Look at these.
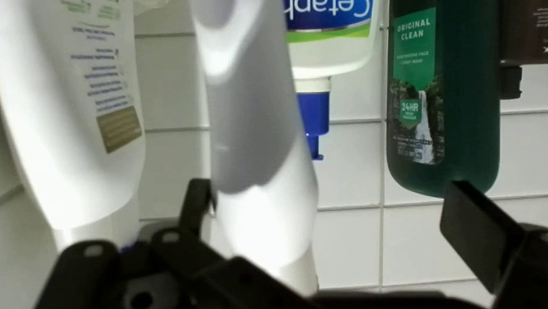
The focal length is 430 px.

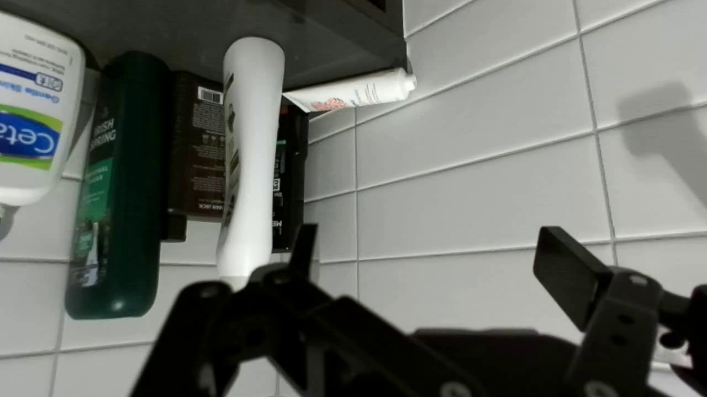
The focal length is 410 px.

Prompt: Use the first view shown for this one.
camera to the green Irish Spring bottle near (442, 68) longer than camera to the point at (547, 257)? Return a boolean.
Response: true

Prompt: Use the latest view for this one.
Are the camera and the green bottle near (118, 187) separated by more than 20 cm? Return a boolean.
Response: true

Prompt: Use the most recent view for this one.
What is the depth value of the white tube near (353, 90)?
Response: 38.3 cm

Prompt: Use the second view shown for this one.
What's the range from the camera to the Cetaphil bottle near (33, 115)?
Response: 30.1 cm

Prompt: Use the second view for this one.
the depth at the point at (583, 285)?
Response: 13.0 cm

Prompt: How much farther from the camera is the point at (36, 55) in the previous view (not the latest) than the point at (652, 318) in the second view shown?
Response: 5.7 cm

